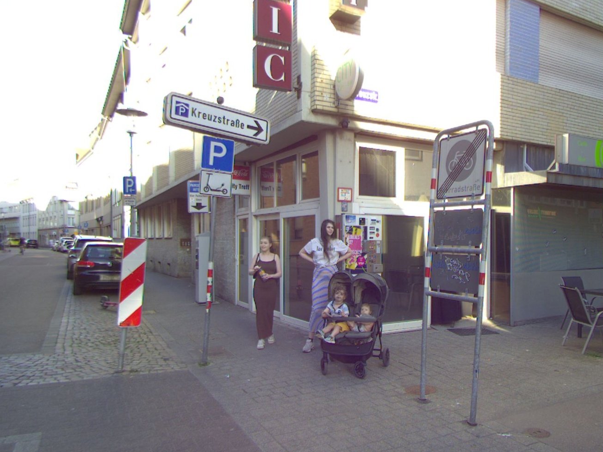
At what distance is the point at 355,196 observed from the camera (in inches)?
283

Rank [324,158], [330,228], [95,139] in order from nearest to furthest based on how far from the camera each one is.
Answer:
[330,228], [324,158], [95,139]

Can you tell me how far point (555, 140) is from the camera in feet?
25.3

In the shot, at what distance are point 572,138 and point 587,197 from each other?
2120mm

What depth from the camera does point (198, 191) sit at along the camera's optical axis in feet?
19.4

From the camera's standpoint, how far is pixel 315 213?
7223 millimetres

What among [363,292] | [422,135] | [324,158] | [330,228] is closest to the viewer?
[422,135]

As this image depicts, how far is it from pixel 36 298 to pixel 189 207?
14.0ft

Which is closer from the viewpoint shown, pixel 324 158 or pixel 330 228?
pixel 330 228

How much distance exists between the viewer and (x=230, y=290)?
423 inches

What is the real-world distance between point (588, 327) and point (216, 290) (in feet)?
28.2

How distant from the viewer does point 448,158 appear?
430 centimetres

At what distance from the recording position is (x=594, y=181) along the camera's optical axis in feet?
26.1

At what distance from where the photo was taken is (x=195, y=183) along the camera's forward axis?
19.4 feet

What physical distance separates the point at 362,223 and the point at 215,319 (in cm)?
356

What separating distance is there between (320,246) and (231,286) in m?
4.95

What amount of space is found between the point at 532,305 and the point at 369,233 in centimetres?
392

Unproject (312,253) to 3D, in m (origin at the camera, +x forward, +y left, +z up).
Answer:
(6.31, -0.15, -0.37)

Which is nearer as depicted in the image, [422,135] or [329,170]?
[422,135]

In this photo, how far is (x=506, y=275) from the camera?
25.8 feet

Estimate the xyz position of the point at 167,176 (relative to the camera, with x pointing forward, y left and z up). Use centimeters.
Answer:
(1536, 437, 155)

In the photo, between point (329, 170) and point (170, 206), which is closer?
point (329, 170)

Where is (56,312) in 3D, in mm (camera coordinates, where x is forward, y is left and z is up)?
(9432, 4859, -1677)
